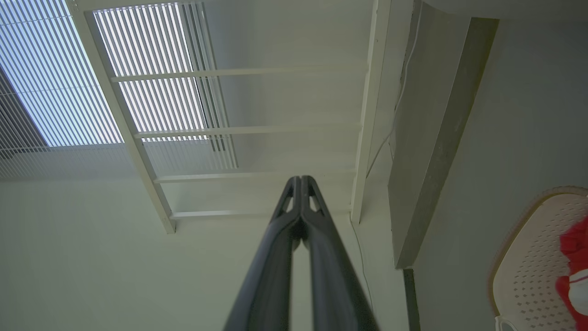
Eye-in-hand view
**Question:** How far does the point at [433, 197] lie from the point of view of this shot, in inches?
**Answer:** ~30.1 in

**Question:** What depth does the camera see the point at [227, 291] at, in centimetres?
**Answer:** ~95.8 cm

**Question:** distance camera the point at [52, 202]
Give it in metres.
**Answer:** ~1.086 m

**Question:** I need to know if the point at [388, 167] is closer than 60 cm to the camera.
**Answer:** no

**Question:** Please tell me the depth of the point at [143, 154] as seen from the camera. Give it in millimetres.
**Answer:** ~826 mm

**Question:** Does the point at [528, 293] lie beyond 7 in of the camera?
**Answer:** yes

